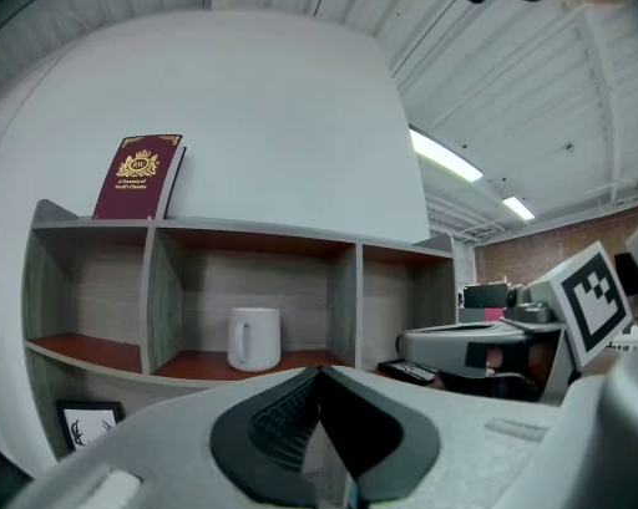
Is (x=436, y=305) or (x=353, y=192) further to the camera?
(x=353, y=192)

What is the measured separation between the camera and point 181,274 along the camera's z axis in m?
0.308

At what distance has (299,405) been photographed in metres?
0.075

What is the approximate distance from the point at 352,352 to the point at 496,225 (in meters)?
4.802

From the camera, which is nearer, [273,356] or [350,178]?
[273,356]

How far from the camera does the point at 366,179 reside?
50.2cm

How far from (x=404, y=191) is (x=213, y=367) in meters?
0.640

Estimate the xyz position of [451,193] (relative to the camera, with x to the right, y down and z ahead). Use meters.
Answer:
(2.029, -0.990, 2.516)

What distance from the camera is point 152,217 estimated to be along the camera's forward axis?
27.3 centimetres

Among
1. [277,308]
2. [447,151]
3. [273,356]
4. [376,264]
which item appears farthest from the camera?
[447,151]

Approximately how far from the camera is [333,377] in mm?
83

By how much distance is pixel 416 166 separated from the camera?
59.3cm

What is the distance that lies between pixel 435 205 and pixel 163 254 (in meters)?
3.561

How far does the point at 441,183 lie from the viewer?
7.668ft

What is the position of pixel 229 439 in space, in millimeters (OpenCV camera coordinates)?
(-27, 53, 36)

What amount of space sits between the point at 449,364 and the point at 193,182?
0.509 m

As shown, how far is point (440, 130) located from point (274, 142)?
2052 millimetres

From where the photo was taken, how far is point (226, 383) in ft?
0.655

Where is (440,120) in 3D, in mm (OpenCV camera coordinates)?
(1168, -1358, 1474)

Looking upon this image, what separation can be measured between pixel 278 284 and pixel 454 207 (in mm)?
3569

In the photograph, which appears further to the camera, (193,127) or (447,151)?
(447,151)

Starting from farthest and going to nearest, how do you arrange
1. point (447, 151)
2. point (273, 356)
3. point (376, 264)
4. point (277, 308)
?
1. point (447, 151)
2. point (376, 264)
3. point (277, 308)
4. point (273, 356)

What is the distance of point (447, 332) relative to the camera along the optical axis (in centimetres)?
12.2
